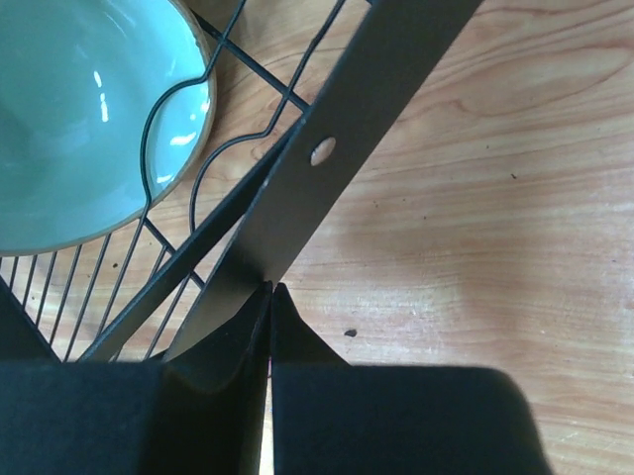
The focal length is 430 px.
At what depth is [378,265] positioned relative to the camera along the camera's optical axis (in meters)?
0.167

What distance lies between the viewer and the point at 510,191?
0.455 feet

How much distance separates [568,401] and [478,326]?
0.035m

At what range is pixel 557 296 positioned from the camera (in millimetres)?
139

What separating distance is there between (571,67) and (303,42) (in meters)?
0.090

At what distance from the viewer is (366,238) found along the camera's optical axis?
6.57 inches

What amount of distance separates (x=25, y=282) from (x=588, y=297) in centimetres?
36.5

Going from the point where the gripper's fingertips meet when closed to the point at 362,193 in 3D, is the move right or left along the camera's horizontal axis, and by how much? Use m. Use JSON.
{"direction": "right", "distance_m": 0.033}

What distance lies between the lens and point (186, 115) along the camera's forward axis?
18.2 cm

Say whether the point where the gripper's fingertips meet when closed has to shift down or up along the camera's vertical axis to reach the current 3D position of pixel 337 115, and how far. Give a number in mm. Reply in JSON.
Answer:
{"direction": "up", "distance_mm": 48}

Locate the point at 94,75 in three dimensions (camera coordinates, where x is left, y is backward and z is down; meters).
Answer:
(0.095, -0.175, -0.069)

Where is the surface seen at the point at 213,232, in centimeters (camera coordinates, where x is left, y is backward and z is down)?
(3.2, -12.8, -0.2)

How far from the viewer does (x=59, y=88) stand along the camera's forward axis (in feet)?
0.564

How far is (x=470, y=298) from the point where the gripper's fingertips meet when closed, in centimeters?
6.9

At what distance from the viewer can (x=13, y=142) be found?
0.561ft

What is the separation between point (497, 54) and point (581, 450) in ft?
0.428

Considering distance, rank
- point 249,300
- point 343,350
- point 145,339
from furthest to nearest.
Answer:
1. point 145,339
2. point 343,350
3. point 249,300

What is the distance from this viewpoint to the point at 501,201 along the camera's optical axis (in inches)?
5.53

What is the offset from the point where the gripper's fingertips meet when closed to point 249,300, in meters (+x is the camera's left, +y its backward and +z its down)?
(0.004, 0.024, 0.000)

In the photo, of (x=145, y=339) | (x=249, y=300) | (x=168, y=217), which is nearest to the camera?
(x=249, y=300)

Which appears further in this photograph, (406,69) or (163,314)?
(163,314)

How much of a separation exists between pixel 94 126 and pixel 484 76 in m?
0.158

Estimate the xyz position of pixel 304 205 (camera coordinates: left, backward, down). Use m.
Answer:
(0.004, -0.122, -0.009)

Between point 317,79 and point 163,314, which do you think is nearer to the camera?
point 317,79

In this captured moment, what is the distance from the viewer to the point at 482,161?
141 millimetres

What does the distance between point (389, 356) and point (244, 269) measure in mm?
80
